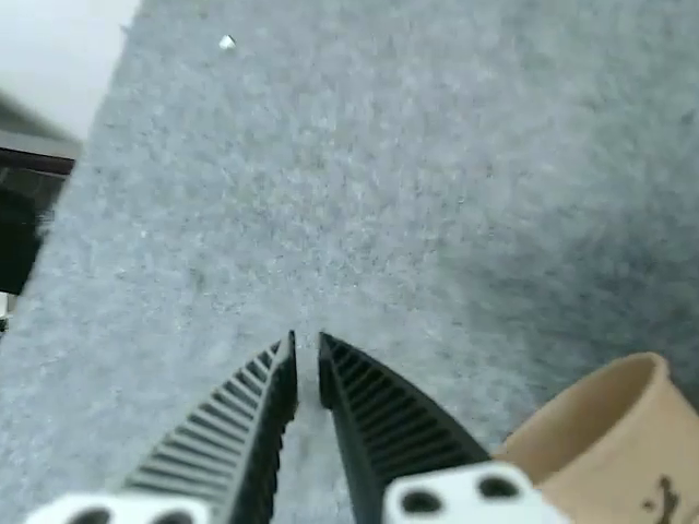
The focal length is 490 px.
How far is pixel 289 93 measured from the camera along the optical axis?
323 millimetres

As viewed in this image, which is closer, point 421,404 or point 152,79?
point 421,404

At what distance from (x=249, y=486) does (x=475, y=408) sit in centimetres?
15.3

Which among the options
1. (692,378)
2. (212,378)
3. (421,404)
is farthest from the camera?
(212,378)

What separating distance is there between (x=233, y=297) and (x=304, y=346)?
0.177 ft

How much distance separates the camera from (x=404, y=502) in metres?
0.073

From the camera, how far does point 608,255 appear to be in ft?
0.704

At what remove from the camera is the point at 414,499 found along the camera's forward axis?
7.3 centimetres

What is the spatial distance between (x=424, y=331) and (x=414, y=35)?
7.38 inches

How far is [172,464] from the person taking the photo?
84 millimetres

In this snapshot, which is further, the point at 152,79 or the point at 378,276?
the point at 152,79

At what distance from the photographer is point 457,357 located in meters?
0.223

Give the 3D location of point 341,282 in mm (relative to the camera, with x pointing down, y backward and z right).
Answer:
(12, -255, -4)

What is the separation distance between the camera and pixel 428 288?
236mm

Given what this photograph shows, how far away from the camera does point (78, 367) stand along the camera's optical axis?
0.970ft

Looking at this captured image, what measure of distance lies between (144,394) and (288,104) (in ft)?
0.644

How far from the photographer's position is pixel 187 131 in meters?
0.340

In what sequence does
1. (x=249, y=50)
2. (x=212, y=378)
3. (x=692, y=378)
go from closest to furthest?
(x=692, y=378) → (x=212, y=378) → (x=249, y=50)

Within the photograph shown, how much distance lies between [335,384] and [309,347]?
141mm

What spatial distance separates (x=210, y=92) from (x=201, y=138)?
36mm

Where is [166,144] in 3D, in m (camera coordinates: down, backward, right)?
(-0.080, -0.343, -0.126)

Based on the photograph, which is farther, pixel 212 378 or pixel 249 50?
pixel 249 50

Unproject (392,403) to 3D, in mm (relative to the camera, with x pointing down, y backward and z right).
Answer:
(29, -101, 9)
